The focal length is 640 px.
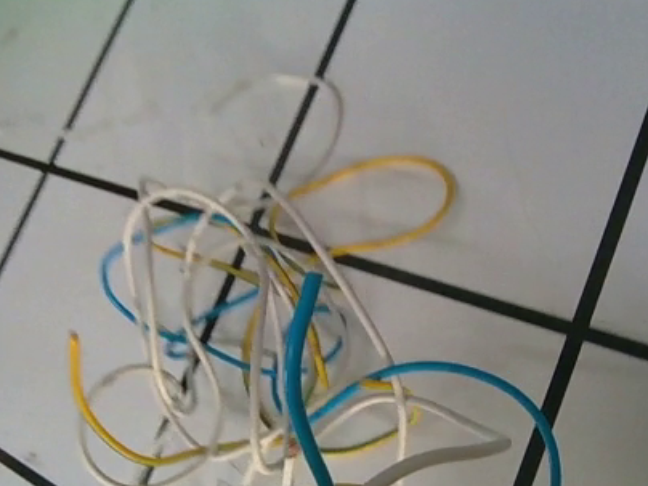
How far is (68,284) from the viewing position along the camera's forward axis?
22.2 cm

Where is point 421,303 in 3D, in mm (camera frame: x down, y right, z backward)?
(17, 26, -170)

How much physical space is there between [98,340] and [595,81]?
17.0 centimetres

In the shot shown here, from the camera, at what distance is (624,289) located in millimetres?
152

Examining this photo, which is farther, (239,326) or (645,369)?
(239,326)

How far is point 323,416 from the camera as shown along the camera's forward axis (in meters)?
0.169

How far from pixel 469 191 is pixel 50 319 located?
149 millimetres

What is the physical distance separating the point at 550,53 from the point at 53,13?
210mm

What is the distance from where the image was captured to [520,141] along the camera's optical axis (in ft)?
0.577

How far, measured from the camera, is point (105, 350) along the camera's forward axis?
0.674ft

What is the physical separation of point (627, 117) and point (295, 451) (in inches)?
4.86

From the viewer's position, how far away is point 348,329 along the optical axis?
0.176m

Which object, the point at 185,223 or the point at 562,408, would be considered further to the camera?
the point at 185,223

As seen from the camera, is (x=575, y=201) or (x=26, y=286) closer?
(x=575, y=201)

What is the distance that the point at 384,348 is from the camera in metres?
0.169

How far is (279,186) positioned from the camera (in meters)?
0.201

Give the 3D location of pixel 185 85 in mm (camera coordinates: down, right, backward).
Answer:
(-56, -50, -232)

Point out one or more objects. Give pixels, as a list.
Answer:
- light blue wire [294, 368]
- cables [268, 332]
